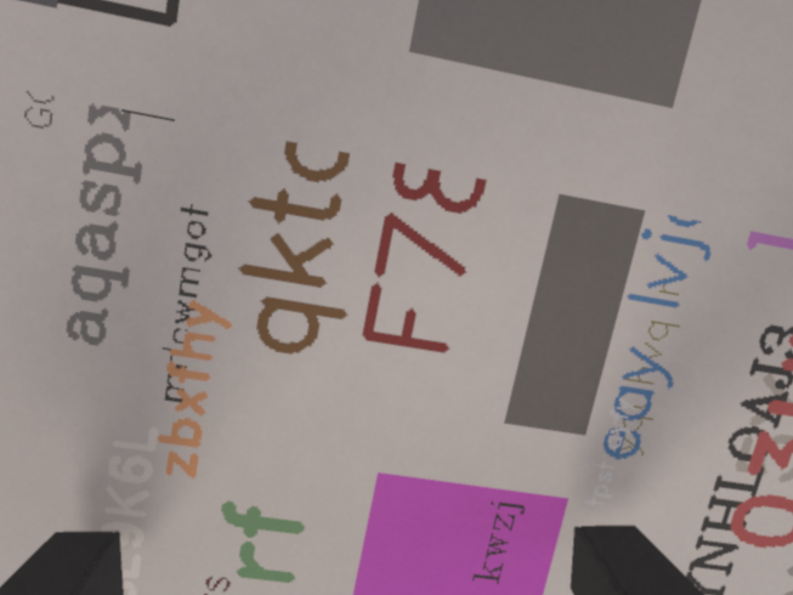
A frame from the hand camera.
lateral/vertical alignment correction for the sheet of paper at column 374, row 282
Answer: Right: 0.4cm, up: 3.9cm
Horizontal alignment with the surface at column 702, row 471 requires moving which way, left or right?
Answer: Right
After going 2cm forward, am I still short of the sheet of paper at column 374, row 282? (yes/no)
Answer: No
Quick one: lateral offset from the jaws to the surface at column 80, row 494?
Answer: Left: 3.9cm
